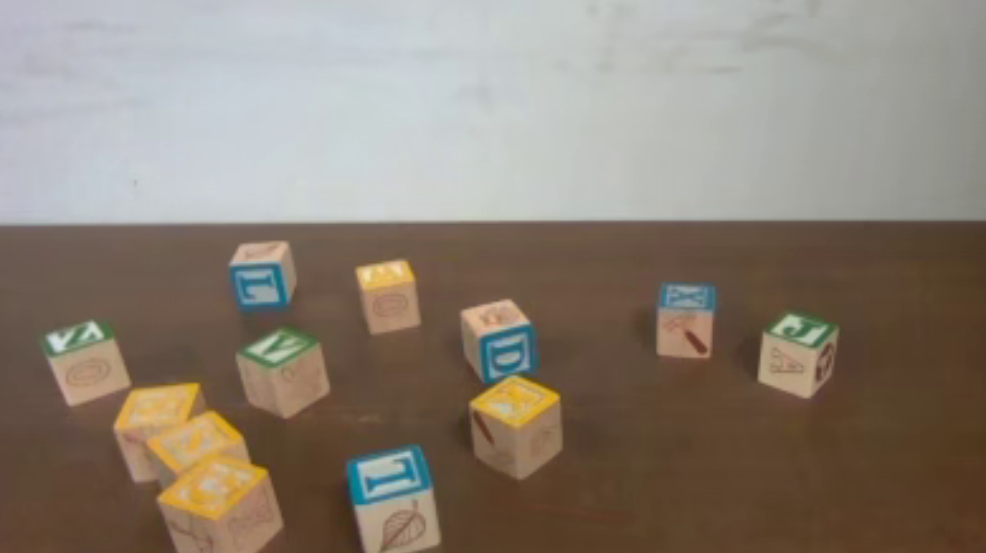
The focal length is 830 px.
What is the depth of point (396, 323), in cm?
48.5
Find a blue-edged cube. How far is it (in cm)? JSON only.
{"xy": [262, 260], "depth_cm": 49.7}
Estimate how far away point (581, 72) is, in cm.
57.4
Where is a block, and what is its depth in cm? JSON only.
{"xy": [219, 503], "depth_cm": 31.4}
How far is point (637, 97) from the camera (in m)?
0.584
